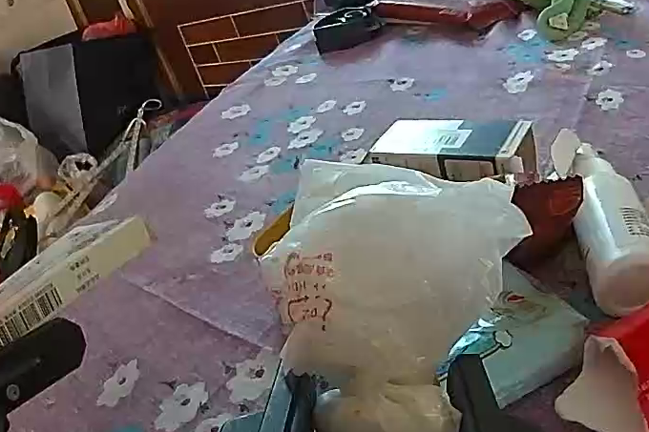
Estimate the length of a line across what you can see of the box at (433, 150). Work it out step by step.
Actual size ≈ 7.9 cm
Endpoints: (370, 150), (534, 150)
Size in pixels = 534 - 370 = 164 px
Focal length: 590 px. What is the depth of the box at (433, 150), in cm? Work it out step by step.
Distance = focal length * actual size / size in pixels = 590 * 7.9 / 164 = 28.4 cm
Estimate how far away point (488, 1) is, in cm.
50.9
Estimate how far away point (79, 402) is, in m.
0.242
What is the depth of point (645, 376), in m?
0.154
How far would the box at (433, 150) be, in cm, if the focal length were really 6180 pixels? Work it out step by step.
Distance = focal length * actual size / size in pixels = 6180 * 7.9 / 164 = 297.7 cm
